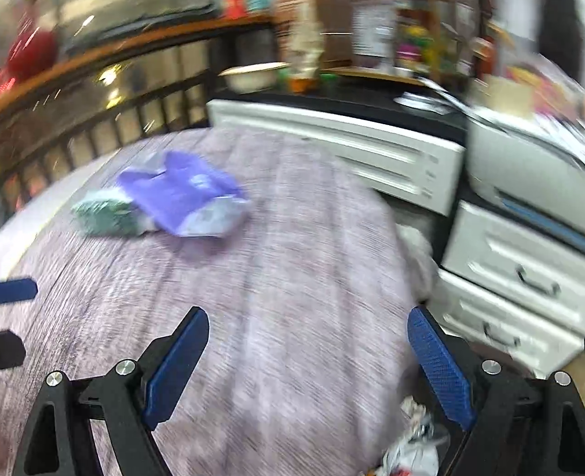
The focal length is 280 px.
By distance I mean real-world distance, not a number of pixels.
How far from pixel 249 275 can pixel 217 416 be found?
118 millimetres

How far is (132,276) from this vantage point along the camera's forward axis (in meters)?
0.240

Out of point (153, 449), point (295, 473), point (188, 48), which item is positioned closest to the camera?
point (153, 449)

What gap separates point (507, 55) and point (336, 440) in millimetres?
825

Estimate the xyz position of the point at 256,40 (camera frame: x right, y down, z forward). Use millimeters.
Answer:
(-180, -908, 1060)

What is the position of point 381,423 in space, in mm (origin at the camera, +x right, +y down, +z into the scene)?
(49, 106, 129)

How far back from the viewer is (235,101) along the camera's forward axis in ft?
2.444

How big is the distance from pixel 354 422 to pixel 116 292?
8.90 inches

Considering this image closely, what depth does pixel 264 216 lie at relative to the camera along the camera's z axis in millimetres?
293

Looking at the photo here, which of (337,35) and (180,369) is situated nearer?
(180,369)

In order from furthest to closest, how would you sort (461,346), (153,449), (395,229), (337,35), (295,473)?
(337,35), (395,229), (295,473), (461,346), (153,449)

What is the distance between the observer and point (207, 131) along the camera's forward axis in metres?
0.553

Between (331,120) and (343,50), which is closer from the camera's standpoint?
(331,120)

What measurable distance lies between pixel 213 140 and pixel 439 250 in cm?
51.4

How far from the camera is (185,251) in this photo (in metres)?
0.262

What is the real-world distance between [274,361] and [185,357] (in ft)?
0.306

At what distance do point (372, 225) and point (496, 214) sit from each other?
33.1 cm

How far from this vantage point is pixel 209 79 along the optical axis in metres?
1.278

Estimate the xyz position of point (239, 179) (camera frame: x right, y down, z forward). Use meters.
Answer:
(-0.071, -0.077, 0.364)

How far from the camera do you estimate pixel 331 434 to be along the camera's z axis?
0.422 feet

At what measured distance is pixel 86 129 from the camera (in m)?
0.992

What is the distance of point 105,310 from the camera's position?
0.209 metres

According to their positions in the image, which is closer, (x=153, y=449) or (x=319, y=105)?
(x=153, y=449)
